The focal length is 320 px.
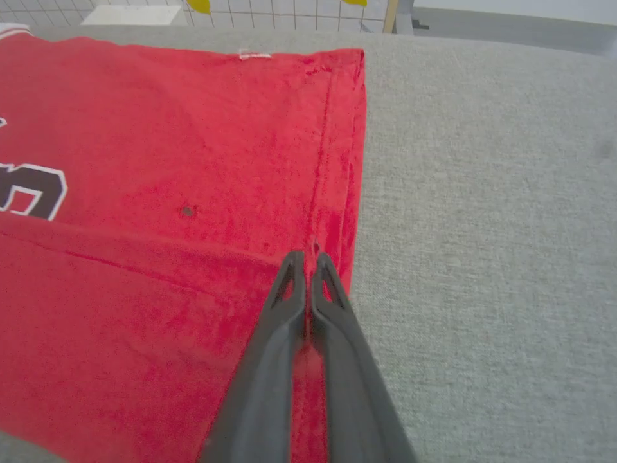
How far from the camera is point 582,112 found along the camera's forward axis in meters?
0.210

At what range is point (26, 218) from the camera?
0.487 ft

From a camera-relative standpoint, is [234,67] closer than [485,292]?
No

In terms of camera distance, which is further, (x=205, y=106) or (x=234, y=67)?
(x=234, y=67)

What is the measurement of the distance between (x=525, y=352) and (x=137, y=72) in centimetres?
26.8

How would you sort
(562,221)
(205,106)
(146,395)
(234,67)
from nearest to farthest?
(146,395), (562,221), (205,106), (234,67)

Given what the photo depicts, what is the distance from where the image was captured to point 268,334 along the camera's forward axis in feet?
0.238

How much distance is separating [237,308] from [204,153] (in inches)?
3.56

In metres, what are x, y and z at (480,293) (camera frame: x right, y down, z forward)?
(0.077, 0.028, 0.144)

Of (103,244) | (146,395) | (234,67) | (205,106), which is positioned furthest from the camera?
(234,67)

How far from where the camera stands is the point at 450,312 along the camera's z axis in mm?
139

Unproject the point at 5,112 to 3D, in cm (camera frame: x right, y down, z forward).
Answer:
(-19.9, -7.8, 19.4)

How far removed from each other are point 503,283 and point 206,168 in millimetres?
155

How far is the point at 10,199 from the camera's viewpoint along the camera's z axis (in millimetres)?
156

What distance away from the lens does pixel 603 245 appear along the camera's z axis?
158mm

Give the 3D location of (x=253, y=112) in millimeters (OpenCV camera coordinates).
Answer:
(-33, -72, 191)

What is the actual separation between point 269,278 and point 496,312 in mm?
99

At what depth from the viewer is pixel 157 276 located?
13.6 cm

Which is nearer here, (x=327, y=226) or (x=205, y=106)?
(x=327, y=226)

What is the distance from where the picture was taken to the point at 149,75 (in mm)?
204

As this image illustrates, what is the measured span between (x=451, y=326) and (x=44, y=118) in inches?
10.09

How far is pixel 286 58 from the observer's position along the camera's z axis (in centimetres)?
22.3

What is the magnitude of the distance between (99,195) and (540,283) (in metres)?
0.216
